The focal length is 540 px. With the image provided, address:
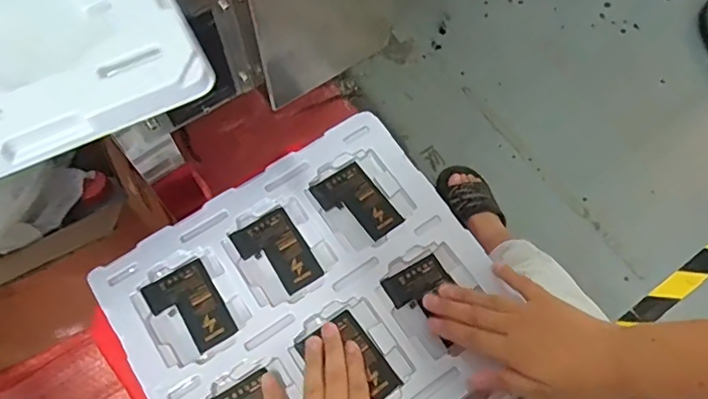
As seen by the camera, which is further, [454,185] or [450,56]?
[450,56]

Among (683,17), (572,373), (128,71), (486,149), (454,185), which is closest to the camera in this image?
(128,71)

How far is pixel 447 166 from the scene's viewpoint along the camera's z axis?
110.5cm

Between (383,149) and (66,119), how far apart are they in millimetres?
346

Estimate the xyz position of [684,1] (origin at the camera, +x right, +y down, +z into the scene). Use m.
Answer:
(0.800, -0.479, 1.299)

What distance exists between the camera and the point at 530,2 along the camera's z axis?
129.4cm

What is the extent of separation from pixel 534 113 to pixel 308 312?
86.0 centimetres

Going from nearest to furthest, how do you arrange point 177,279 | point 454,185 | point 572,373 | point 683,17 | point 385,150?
point 572,373
point 177,279
point 385,150
point 454,185
point 683,17

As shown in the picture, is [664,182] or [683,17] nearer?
[664,182]

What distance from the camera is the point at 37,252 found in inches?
26.75

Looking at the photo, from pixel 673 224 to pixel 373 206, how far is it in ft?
2.757

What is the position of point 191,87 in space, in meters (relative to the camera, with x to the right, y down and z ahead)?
(-0.076, -0.053, 0.251)

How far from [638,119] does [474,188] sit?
44.6 centimetres

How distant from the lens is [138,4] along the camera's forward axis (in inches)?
10.31

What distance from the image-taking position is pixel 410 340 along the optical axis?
0.479 metres

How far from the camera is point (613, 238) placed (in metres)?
1.066

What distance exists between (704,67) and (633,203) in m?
0.391

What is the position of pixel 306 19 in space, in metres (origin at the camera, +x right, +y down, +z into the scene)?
(-0.056, -0.212, 0.634)

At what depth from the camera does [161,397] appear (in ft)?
1.474

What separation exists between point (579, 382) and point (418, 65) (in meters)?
0.919

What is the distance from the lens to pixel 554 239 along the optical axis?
1.062m

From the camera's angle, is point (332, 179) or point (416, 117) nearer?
point (332, 179)

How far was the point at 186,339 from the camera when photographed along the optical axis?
1.557 feet
